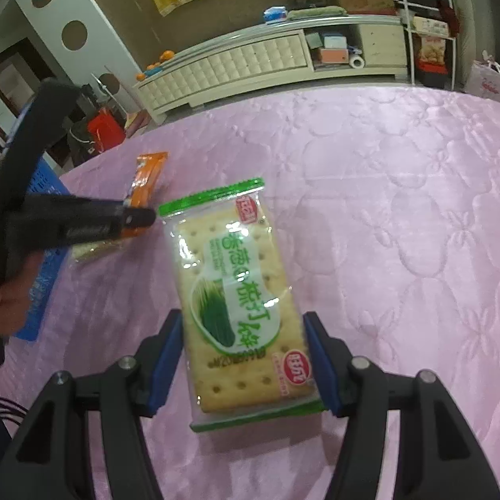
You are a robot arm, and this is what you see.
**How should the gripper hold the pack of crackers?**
Gently, so the crackers don't break

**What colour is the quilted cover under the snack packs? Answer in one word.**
Pink

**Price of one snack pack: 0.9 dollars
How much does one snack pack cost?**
0.9 dollars

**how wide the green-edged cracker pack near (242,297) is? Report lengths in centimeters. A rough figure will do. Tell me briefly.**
About 5 centimeters across.

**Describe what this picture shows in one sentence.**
A black gripper's jaws are on either side of a wrapped pack of crackers on a quilted surface, with another gripper-like tool at the left and a long, low cabinet in the background.

